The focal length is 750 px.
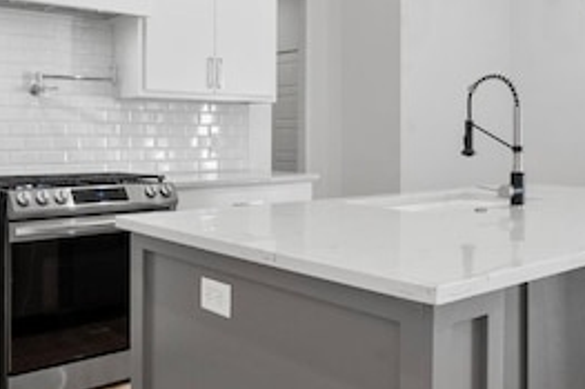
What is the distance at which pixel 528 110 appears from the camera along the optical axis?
711cm

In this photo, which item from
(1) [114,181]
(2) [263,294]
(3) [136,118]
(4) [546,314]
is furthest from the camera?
(3) [136,118]

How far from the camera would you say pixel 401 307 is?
1362 millimetres

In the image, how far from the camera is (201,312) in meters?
1.92

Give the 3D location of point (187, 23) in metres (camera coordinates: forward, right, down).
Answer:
(4.16, -0.58, -0.96)

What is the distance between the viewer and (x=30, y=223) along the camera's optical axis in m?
3.23

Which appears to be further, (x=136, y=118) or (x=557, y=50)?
(x=557, y=50)

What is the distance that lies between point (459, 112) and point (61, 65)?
3.96m

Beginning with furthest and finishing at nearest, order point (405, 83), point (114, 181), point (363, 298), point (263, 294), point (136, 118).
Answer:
point (405, 83)
point (136, 118)
point (114, 181)
point (263, 294)
point (363, 298)

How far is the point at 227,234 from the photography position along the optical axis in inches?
69.5

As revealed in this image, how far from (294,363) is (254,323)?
0.15 m

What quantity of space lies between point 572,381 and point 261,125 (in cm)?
282

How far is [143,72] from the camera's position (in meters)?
4.02

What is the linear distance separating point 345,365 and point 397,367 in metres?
0.15

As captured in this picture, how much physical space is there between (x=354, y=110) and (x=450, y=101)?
2.89 ft

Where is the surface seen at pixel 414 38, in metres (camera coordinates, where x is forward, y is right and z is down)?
(6.36, 1.06, -1.35)

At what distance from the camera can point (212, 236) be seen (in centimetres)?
174

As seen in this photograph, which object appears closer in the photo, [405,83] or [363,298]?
[363,298]

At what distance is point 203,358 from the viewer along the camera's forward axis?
193 centimetres

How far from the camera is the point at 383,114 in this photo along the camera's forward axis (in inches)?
253

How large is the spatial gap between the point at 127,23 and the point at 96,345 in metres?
1.69

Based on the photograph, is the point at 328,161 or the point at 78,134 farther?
the point at 328,161

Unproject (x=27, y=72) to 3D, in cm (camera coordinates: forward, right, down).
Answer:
(391, -135, -63)
